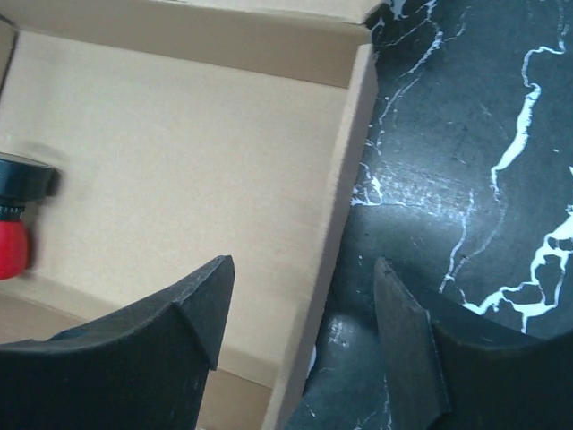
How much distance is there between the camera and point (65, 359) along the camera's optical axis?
0.174ft

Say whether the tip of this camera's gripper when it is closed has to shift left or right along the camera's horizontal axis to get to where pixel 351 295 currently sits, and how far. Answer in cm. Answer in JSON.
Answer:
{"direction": "right", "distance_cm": 3.1}

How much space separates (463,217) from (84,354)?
7.45 inches

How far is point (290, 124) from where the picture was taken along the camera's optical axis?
228 mm

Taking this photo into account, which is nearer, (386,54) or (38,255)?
(386,54)

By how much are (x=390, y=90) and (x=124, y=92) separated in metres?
0.17

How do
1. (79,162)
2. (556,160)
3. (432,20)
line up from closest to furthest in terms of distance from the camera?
(556,160), (432,20), (79,162)

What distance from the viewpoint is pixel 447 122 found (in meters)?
0.20

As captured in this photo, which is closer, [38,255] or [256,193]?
[256,193]

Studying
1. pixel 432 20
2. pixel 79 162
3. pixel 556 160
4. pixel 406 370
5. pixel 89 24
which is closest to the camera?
pixel 406 370

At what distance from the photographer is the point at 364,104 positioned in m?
0.18

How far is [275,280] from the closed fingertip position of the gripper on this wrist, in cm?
8.1

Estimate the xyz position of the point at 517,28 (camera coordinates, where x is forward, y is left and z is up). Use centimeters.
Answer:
(19.5, -12.3, 9.9)

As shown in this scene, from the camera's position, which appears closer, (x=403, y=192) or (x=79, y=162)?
(x=403, y=192)

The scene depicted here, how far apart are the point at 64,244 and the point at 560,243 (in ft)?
0.97

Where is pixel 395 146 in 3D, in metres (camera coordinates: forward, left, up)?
(0.211, -0.061, 0.038)

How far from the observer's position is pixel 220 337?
0.13 meters

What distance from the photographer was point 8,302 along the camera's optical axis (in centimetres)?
26.7

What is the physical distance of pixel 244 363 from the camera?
0.757 ft

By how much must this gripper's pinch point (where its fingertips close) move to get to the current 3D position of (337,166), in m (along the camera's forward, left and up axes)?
(0.010, -0.016, 0.039)

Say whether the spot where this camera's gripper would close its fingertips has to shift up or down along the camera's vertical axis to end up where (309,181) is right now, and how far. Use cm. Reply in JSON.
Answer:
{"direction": "up", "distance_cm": 3.8}

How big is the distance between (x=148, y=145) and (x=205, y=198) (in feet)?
0.17

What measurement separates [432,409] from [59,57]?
30.9cm

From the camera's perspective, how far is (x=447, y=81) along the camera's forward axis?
204 millimetres

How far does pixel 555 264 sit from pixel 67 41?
0.33m

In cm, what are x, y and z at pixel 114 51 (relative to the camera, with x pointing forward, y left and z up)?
(26.5, 11.2, 10.7)

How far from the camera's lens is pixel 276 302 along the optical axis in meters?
0.23
